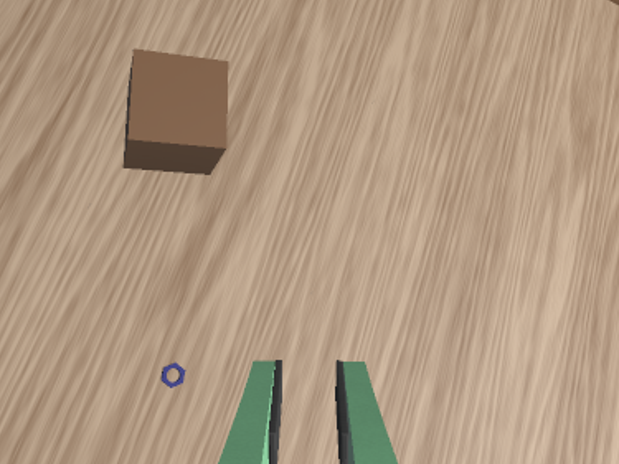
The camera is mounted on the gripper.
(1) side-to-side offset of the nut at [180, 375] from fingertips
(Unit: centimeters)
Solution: Left: 7.7 cm.
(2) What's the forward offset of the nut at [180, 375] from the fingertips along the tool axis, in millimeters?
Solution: 177 mm.
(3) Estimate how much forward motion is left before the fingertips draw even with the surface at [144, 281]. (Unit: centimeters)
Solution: 20.7 cm.
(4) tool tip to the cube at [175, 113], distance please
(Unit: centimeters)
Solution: 23.1 cm.
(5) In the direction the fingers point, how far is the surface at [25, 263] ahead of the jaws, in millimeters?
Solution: 193 mm.
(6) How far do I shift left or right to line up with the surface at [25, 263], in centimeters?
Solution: Left: 16.8 cm.
